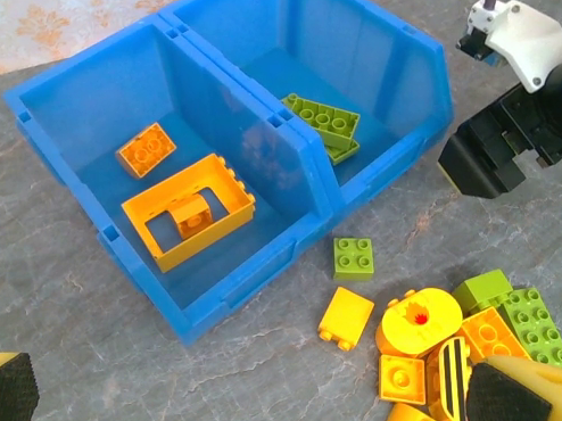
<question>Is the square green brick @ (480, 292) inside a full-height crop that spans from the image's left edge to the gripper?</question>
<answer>No</answer>
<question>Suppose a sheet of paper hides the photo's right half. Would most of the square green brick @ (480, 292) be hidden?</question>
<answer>Yes</answer>
